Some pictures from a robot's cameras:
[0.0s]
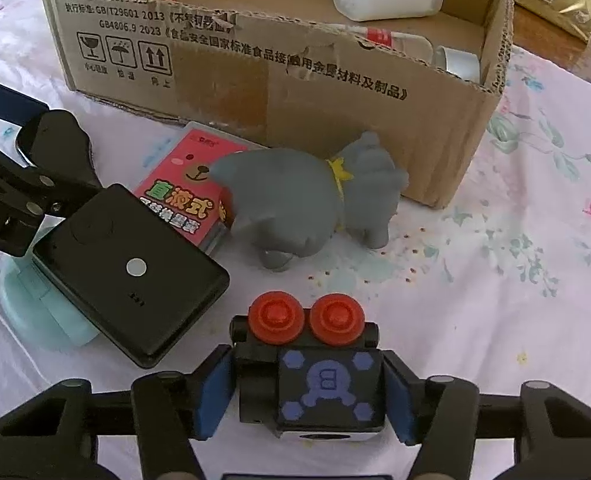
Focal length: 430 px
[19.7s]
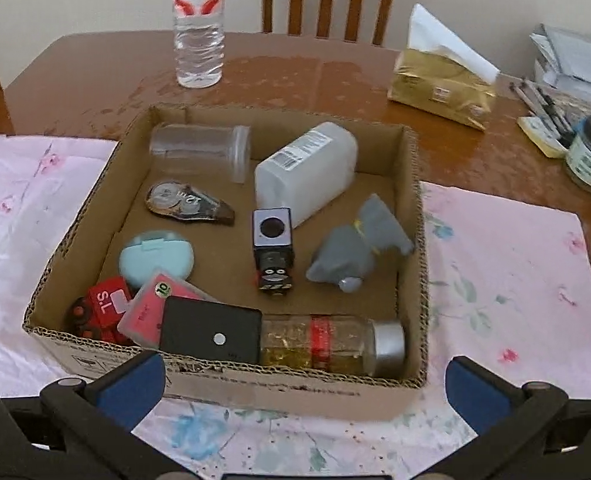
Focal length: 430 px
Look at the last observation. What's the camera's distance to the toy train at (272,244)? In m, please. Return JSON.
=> {"answer_m": 0.294}
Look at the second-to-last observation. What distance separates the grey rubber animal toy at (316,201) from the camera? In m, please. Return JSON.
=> {"answer_m": 0.165}
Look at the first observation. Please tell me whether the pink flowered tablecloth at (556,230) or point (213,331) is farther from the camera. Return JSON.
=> {"answer": "pink flowered tablecloth at (556,230)"}
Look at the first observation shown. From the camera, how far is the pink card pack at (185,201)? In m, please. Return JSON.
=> {"answer_m": 0.194}
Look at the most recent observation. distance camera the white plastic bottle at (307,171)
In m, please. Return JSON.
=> {"answer_m": 0.335}
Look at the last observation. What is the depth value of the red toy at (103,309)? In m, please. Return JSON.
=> {"answer_m": 0.284}
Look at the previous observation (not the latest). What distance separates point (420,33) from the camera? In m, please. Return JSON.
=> {"answer_m": 0.304}
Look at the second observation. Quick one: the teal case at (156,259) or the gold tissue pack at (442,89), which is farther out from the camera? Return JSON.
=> {"answer": "gold tissue pack"}
